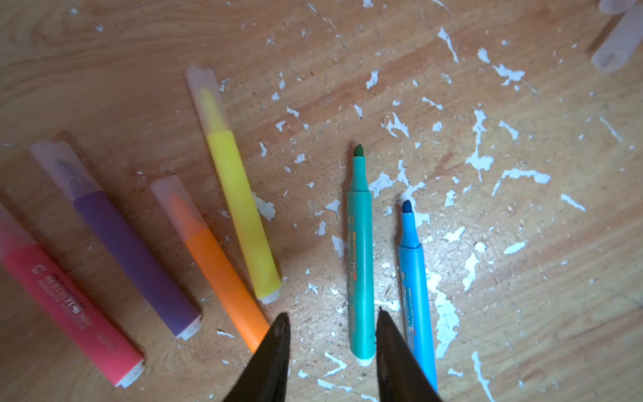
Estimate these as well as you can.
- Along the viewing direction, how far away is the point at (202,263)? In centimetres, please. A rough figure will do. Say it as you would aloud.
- Fourteen centimetres
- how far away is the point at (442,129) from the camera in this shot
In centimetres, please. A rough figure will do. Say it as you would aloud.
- Fifteen centimetres
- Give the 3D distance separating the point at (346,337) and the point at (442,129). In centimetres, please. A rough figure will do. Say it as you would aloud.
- Fourteen centimetres
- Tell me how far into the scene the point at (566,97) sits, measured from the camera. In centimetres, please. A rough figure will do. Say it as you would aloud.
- Fifteen centimetres
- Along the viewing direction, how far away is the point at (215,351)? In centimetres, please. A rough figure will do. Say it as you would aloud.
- Sixteen centimetres
